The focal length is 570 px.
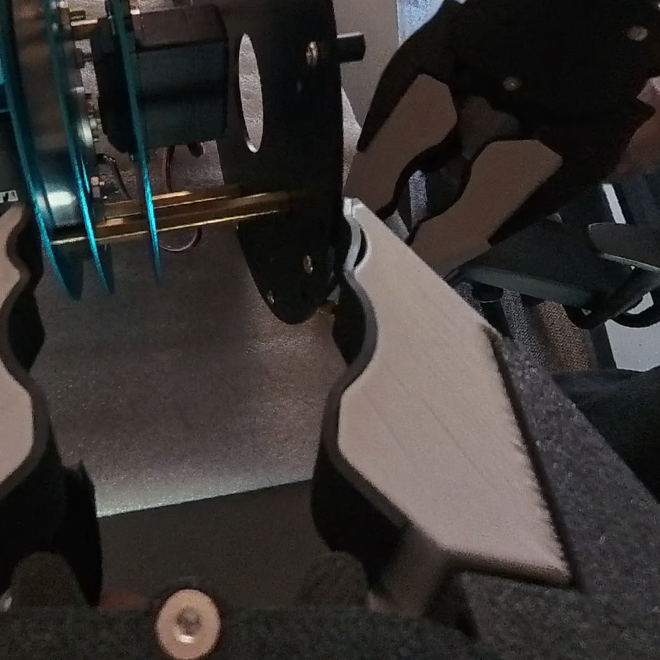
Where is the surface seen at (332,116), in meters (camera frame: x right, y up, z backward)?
(0.000, 0.047, -0.123)

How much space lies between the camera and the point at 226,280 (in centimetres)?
24.1

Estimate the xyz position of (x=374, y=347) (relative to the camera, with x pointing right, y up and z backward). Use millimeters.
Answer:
(6, -2, -94)

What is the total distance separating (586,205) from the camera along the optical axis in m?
1.455

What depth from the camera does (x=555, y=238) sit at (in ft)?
4.468

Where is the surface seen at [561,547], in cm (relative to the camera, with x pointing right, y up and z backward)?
(2.3, -2.3, -7.3)

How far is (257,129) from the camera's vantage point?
0.284 m

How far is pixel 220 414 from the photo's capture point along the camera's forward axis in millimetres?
216

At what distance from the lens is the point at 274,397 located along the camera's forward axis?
0.227 metres

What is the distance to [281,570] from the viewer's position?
205 millimetres

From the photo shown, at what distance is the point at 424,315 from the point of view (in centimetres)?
10.2

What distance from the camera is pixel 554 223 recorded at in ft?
4.522
